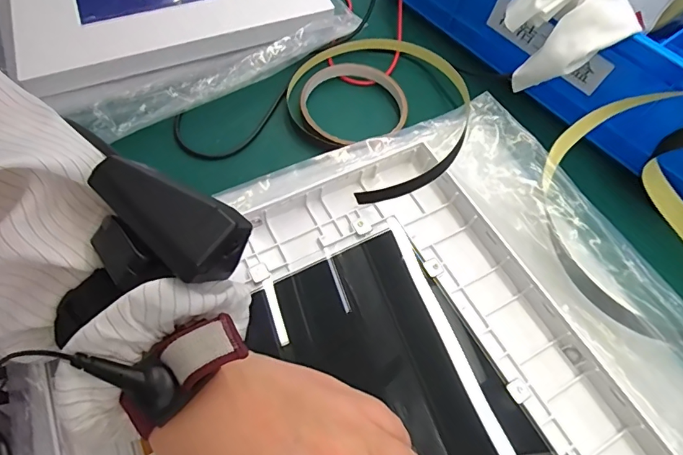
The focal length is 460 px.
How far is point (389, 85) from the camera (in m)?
0.33
